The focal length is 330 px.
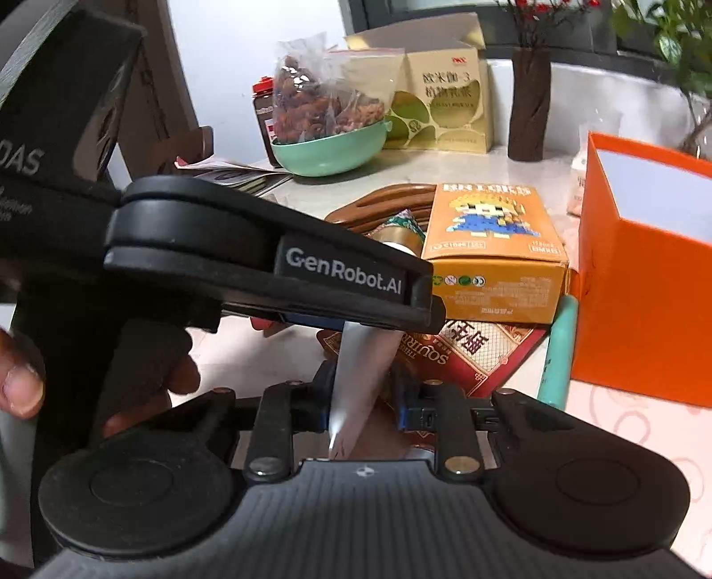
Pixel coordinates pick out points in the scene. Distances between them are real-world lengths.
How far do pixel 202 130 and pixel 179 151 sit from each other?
14.7 centimetres

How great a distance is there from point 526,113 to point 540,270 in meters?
0.334

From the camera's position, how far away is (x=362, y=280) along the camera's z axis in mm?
76

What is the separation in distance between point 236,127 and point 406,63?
0.572 m

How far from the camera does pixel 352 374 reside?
108 mm

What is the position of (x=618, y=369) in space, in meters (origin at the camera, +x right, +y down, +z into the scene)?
(0.127, 0.041, 0.127)

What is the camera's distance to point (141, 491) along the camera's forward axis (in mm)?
40

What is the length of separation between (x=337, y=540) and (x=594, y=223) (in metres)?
0.187

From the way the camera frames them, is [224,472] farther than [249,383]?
No

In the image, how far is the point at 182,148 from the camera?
2.405 ft

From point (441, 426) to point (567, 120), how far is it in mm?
526

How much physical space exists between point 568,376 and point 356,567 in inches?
5.75

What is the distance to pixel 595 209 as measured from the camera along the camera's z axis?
15.0cm

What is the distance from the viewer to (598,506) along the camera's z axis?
37mm

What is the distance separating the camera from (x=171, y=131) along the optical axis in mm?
1434

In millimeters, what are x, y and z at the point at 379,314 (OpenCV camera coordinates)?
(4, 6, 79)

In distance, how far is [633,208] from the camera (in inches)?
8.03

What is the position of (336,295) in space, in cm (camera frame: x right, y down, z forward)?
(-0.6, 0.1, 7.0)

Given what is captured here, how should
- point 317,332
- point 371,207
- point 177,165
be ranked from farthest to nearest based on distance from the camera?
point 177,165
point 371,207
point 317,332

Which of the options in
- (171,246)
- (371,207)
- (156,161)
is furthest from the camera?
(156,161)

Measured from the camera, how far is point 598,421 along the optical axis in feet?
0.413

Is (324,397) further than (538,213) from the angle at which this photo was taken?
No
